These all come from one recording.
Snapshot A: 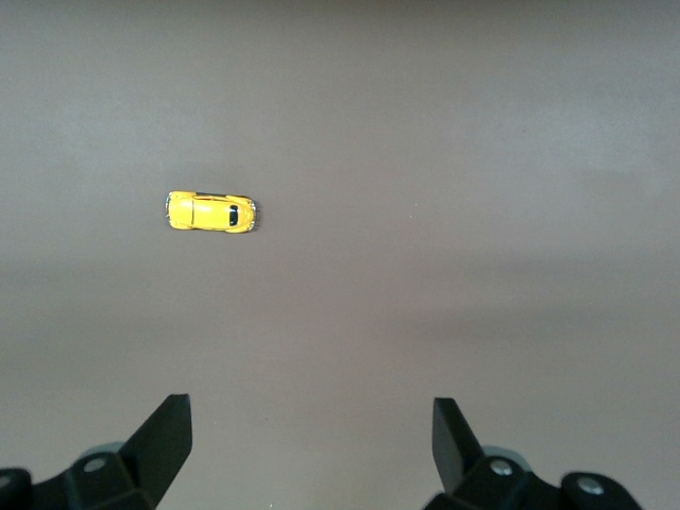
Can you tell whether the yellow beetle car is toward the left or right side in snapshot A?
Left.
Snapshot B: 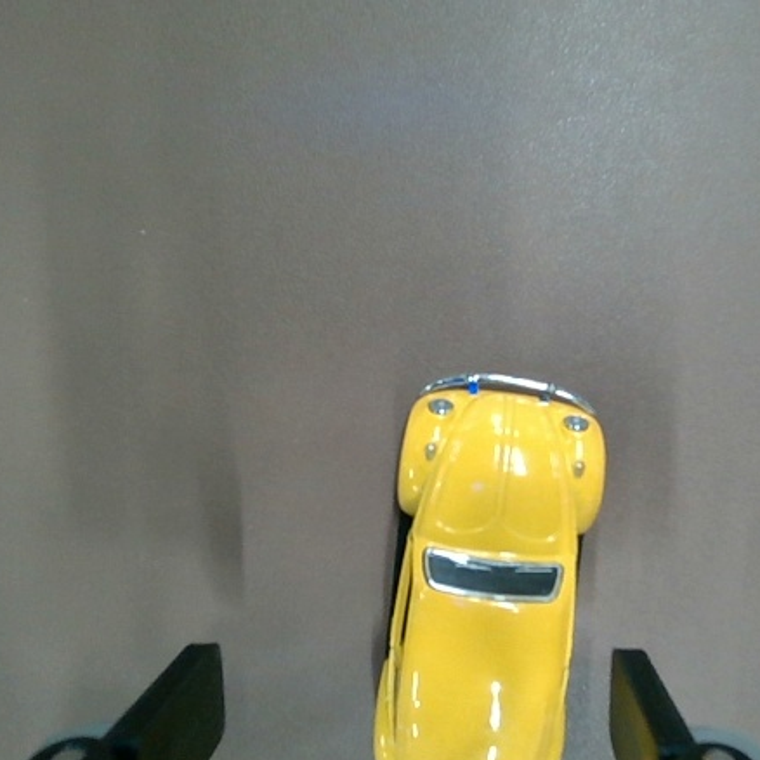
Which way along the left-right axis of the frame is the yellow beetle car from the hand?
Right.
